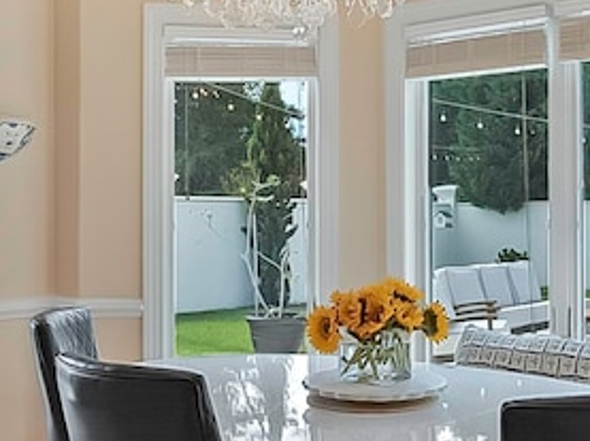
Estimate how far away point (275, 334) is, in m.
4.176
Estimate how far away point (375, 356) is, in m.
2.564
